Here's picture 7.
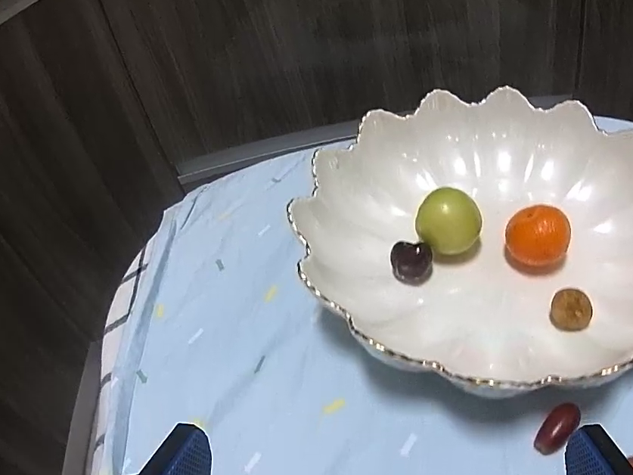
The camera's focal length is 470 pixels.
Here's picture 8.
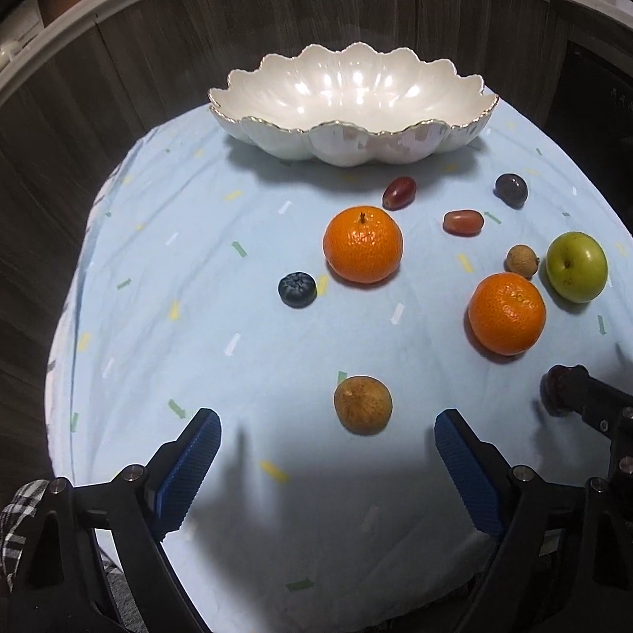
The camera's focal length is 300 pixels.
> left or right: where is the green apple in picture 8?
Right
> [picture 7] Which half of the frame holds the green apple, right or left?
Right
